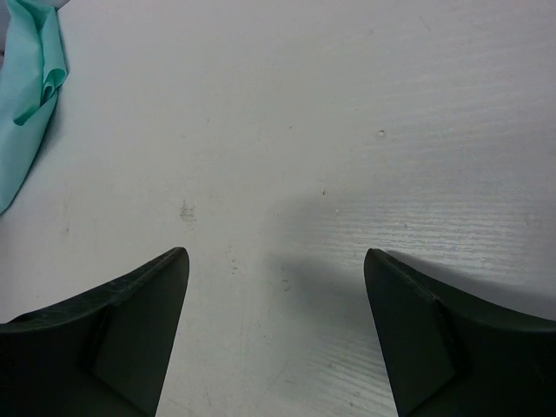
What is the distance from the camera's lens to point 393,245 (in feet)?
0.48

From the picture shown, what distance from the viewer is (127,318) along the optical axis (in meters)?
0.09

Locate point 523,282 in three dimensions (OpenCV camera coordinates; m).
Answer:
(0.085, 0.025, 0.118)

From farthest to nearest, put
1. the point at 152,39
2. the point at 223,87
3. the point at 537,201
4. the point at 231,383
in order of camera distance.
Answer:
the point at 152,39, the point at 223,87, the point at 231,383, the point at 537,201

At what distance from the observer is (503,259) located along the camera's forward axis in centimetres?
12.2

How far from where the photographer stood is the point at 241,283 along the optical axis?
19.4 centimetres

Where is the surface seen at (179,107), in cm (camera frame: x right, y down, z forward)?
(-6.9, -7.3, 24.5)

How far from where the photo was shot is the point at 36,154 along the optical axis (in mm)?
411

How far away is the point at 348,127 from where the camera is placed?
16.4 centimetres

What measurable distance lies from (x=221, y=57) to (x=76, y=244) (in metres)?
0.22

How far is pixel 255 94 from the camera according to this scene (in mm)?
202

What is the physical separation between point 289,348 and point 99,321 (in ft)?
0.37

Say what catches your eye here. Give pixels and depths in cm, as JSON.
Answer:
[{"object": "teal t-shirt", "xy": [26, 96], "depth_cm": 38.4}]

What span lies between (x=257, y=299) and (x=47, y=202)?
298 millimetres

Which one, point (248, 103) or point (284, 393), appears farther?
point (248, 103)

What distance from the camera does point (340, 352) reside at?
0.15 m

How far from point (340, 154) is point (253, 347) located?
0.362ft

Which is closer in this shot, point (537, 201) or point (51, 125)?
point (537, 201)
